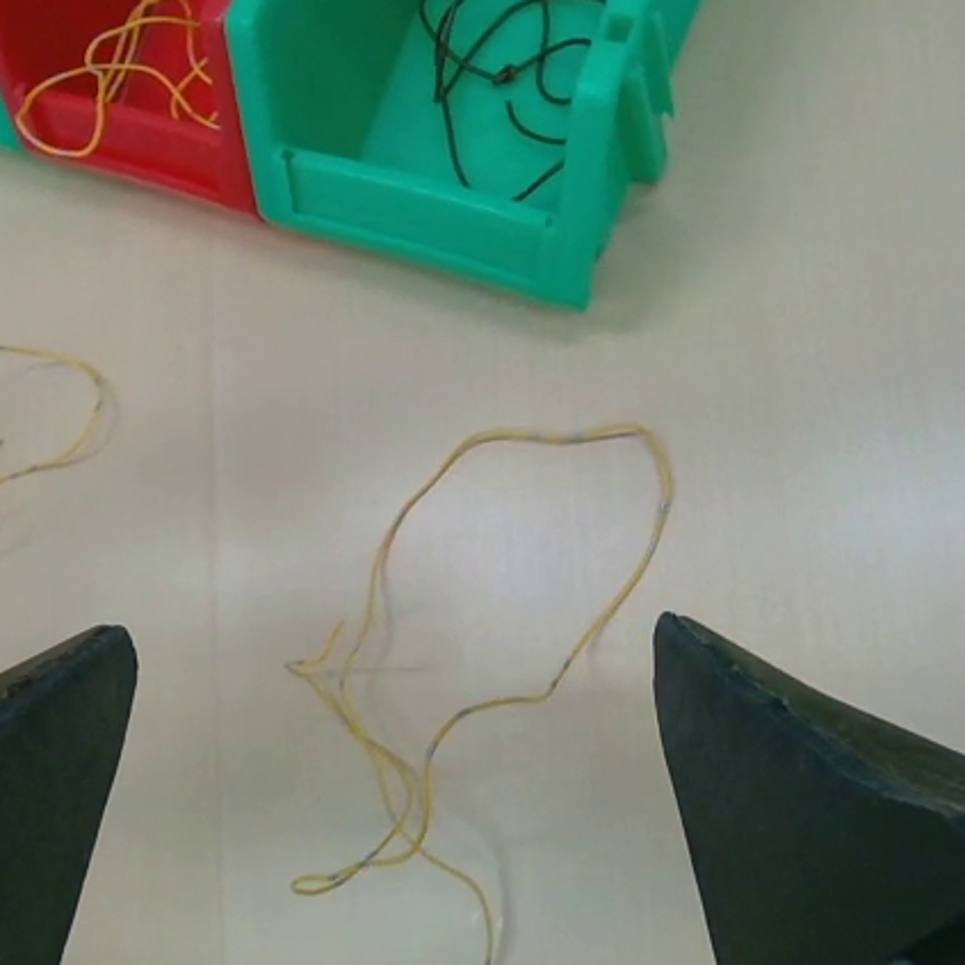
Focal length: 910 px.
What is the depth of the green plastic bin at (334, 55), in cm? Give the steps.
Real size: about 12.9 cm
Edges: (247, 141), (662, 141)
Apparent size = 662 - 247 = 415 px
Depth = focal length * real size / apparent size = 910 * 12.9 / 415 = 28.3 cm
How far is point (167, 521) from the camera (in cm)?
34.8
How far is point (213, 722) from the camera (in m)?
0.331
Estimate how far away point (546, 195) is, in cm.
30.0
